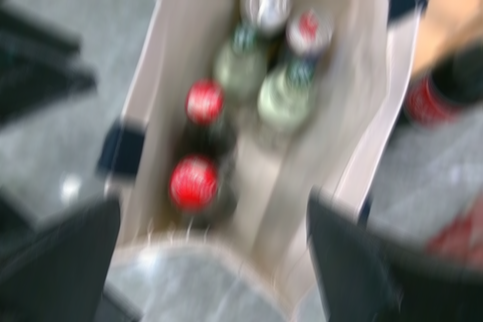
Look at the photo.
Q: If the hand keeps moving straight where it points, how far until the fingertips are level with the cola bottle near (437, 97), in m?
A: 0.168 m
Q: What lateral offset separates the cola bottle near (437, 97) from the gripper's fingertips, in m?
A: Right: 0.211 m
